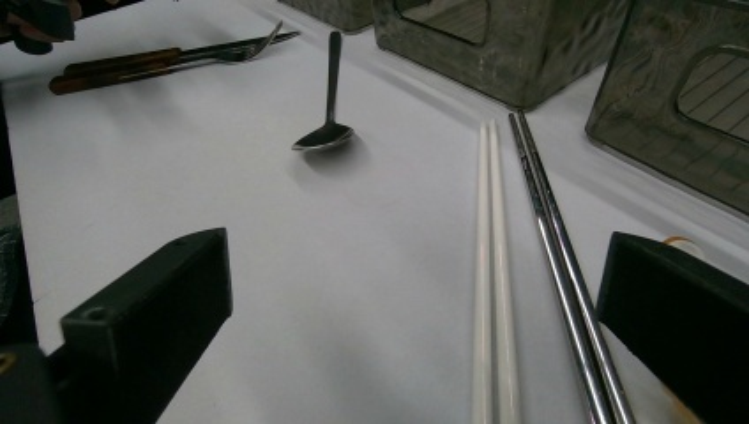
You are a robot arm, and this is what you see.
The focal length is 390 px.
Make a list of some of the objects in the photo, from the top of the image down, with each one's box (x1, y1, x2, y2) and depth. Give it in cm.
transparent gray plastic bin: [586, 0, 749, 216], 16.1 cm
transparent gray plastic bin: [373, 0, 627, 108], 21.0 cm
fork with wooden handle: [49, 21, 283, 95], 32.6 cm
metal spoon: [291, 32, 353, 152], 22.2 cm
knife with wooden handle: [64, 32, 300, 76], 33.1 cm
metal chopstick: [511, 111, 634, 424], 12.4 cm
white chopstick: [472, 120, 521, 424], 12.9 cm

